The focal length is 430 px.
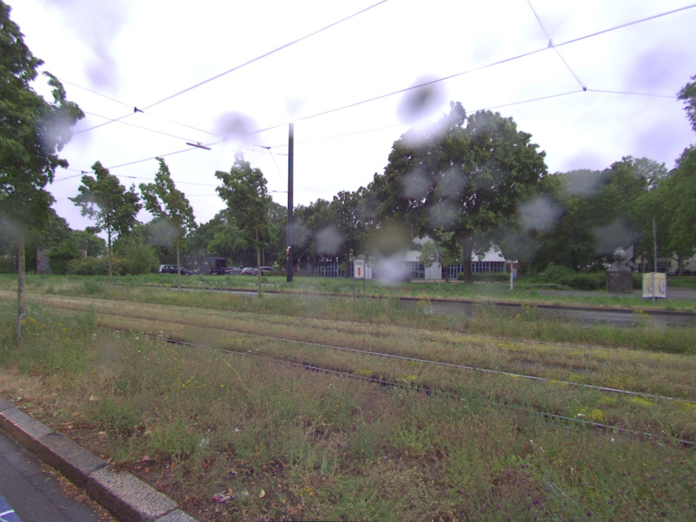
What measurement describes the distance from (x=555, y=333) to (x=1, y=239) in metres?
61.7

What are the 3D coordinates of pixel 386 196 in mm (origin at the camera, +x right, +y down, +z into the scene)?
(3088, -5127, 35824)

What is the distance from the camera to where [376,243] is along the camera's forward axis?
125 ft

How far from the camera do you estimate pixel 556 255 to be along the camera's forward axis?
50.6 meters

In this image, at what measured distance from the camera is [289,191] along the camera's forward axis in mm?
28854

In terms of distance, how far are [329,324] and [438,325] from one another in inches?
106

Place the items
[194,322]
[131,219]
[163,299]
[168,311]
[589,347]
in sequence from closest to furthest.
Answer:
1. [589,347]
2. [194,322]
3. [168,311]
4. [163,299]
5. [131,219]

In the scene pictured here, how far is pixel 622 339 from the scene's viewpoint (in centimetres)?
864

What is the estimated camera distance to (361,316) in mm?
12398

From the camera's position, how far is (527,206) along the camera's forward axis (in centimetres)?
2937

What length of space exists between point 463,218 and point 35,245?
47.6 metres

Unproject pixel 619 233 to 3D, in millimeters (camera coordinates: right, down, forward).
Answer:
(28278, -2795, 47787)

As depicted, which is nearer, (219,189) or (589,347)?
(589,347)

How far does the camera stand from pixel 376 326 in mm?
10656

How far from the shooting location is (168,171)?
20.2m

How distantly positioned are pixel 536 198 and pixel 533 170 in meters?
2.06

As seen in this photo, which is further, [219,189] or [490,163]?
[490,163]

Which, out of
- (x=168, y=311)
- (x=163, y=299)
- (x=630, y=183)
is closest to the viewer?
(x=168, y=311)

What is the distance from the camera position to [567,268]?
50.1 meters

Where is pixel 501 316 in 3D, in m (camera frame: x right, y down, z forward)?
(3.61, 1.27, 10.63)

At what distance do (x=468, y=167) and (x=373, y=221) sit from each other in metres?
14.0

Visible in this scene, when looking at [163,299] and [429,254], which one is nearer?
[163,299]

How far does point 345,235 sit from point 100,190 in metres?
25.5
